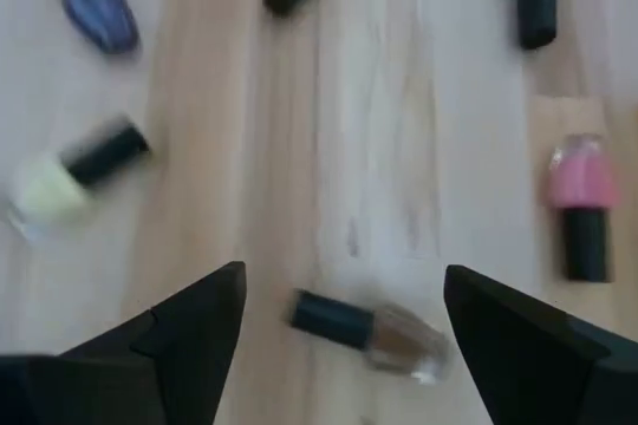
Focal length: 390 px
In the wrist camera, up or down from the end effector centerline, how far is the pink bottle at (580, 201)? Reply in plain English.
Target offset 0.5 cm up.
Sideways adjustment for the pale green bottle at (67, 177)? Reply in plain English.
Should be 10.7 cm to the left.
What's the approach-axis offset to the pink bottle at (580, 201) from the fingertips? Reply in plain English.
Around 5.5 cm forward.
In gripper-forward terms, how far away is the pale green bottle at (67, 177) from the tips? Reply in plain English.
5.2 cm along the approach axis.
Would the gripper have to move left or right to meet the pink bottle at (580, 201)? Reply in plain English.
Easy: right.
